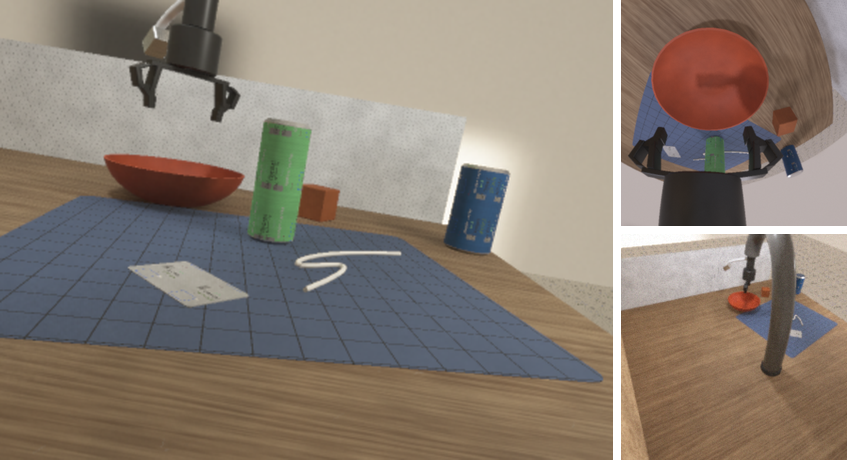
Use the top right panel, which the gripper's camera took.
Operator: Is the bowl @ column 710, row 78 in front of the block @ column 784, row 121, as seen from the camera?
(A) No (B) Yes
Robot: B
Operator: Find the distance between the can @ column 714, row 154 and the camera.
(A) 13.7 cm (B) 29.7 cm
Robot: B
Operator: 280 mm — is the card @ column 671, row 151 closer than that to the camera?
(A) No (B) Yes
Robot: A
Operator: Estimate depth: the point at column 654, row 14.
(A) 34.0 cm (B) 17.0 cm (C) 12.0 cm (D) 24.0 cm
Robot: C
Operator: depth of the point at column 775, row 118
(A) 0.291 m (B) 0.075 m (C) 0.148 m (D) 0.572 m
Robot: A
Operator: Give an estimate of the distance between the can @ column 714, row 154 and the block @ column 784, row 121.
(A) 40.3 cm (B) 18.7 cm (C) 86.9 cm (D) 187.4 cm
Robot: B
